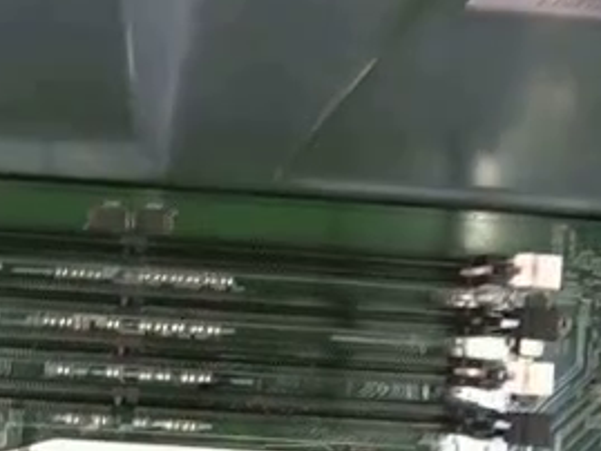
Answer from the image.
[request] depth from camera for the surface at (25, 43)
Reply in plain English.
[reply] From where the picture was taken, the surface at (25, 43) is about 0.114 m away.
[request] Check if the surface at (45, 50) is closer to camera than the surface at (43, 208). Reply YES or NO.
[reply] YES
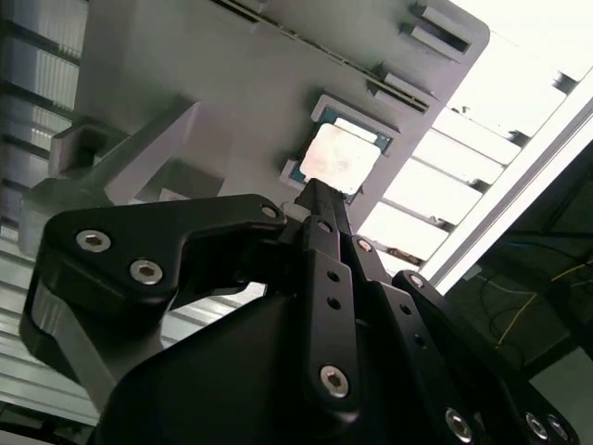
[request] depth from camera for the surface at (49, 294)
Reply in plain English.
[reply] From where the picture was taken, the surface at (49, 294) is about 0.071 m away.
[request] Check if the surface at (174, 236) is closer to camera than the surface at (302, 135). Reply YES or NO.
[reply] YES
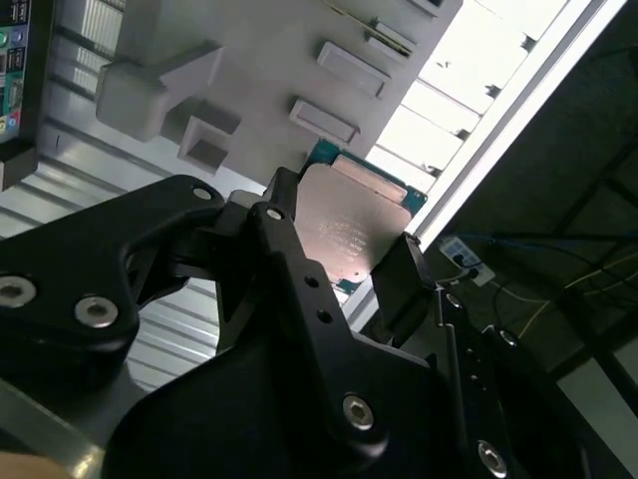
[request] depth from camera for the surface at (507, 86)
Reply in plain English.
[reply] From where the picture was taken, the surface at (507, 86) is about 0.315 m away.
[request] Check if the surface at (272, 28) is closer to camera than the surface at (269, 225). Reply YES or NO.
[reply] NO
